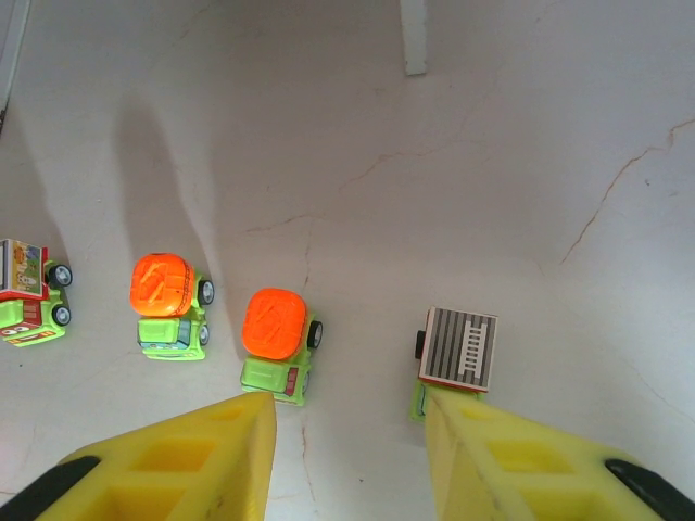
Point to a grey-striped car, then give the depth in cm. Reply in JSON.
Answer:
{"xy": [456, 350], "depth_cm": 16.1}

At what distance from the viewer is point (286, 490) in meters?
0.193

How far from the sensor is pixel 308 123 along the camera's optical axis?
242 mm

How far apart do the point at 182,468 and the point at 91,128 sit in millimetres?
267

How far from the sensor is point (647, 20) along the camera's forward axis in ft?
0.730

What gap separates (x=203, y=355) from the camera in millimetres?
214

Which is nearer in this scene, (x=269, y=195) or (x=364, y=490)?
(x=364, y=490)

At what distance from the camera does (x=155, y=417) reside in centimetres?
21.3

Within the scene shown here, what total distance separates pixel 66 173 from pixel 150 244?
8.3cm

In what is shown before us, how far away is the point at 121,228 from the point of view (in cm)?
24.6

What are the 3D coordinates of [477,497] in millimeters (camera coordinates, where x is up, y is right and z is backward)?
(-34, 19, -60)

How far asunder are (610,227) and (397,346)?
11.4 cm

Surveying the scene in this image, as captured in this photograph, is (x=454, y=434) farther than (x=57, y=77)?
No

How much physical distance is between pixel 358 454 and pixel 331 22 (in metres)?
0.243

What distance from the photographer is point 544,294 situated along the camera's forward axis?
0.643ft

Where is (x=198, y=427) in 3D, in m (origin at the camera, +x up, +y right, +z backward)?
(-0.028, -0.025, -0.072)

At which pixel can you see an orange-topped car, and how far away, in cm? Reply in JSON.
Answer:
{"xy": [277, 339], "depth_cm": 17.7}

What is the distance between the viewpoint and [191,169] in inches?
9.78

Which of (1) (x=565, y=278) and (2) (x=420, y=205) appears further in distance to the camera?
(2) (x=420, y=205)
